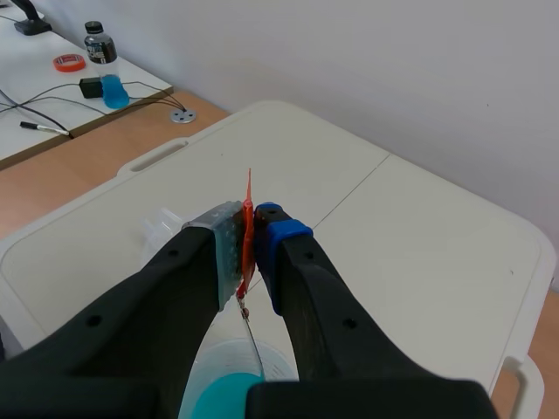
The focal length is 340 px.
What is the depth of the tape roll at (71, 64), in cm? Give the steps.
Real size ≈ 10.2 cm
Edges: (53, 63), (85, 63)
Apparent size = 85 − 53 = 32 px
Depth = focal length × real size ÷ apparent size = 340 × 10.2 ÷ 32 = 108.4 cm
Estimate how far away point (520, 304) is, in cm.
41.2
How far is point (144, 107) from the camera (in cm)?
102.5
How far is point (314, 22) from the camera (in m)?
0.680
